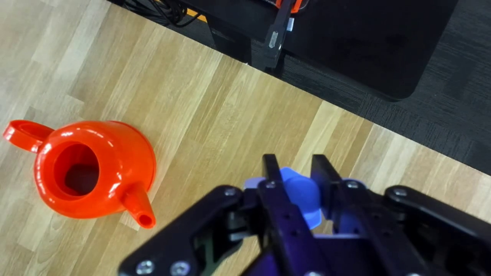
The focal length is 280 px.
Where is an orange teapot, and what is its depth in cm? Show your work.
Position in the image: (119, 161)
Edge pixels: (79, 218), (80, 121)
Size in the image = sqrt((80 - 79)^2 + (218 - 121)^2) = 97 px
True size: about 9.7 cm
Distance = focal length * true size / size in the image = 280 * 9.7 / 97 = 28.0 cm
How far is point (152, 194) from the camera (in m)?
0.357
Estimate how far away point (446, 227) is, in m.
0.100
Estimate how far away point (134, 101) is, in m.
0.363
